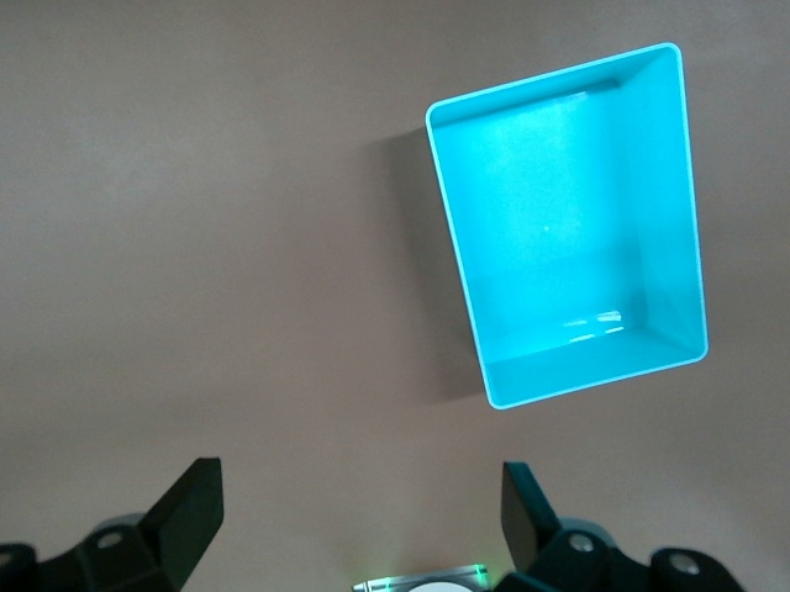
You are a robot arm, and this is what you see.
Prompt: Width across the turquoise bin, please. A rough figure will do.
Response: 25 centimeters

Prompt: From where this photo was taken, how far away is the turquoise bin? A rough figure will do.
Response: 55 centimeters

